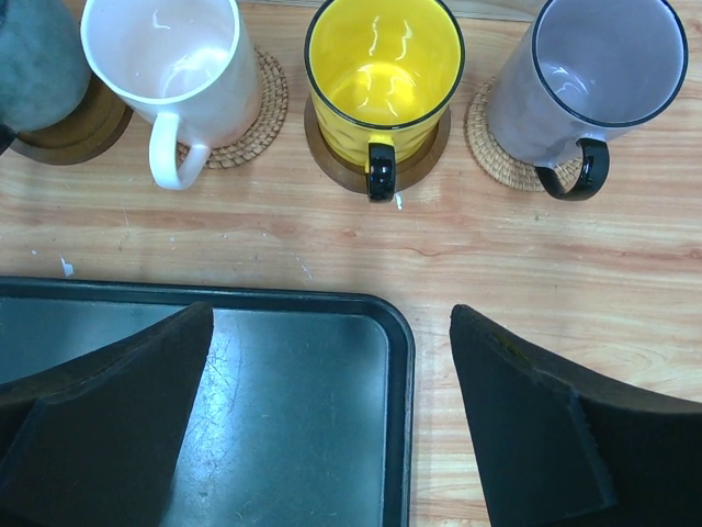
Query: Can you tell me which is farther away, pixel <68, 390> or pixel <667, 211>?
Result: pixel <667, 211>
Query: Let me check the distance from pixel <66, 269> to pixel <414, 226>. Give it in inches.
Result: 10.3 inches
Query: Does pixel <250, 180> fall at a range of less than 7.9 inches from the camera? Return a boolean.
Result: false
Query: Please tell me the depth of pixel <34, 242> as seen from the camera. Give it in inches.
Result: 12.5 inches
